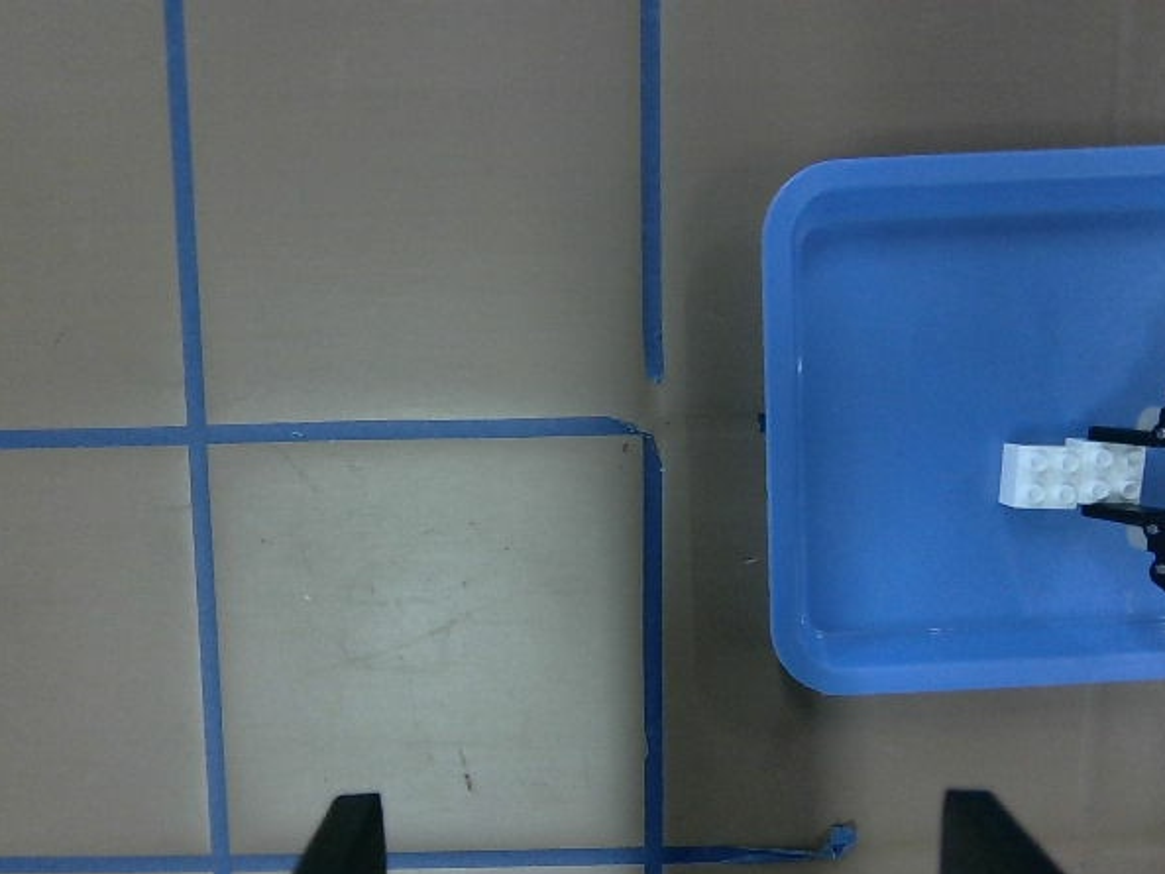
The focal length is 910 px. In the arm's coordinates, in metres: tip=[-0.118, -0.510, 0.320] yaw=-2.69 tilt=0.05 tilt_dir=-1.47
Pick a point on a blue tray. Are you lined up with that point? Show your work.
Blue tray: pixel (969, 303)
Where the gripper would land: (614, 542)
Error right in the image ≈ 0.187 m
Error up in the image ≈ 0.122 m
Image right, in the arm's axes = (cos(yaw), sin(yaw)) = (cos(-2.69), sin(-2.69)) = (-0.900, -0.436)
Image up, in the arm's axes = (-sin(yaw), cos(yaw)) = (0.436, -0.900)
Move = error right × image right + error up × image up = 0.187 × (-0.900, -0.436) + 0.122 × (0.436, -0.900) = (-0.115, -0.191) m
New position = tip + move = (-0.118, -0.510) + (-0.115, -0.191) = (-0.233, -0.701) m
Length of the move = √((-0.115)² + (-0.191)²) = 0.223 m
Lined up (within 0.02 m)? 0.223 ≥ 0.02, so no
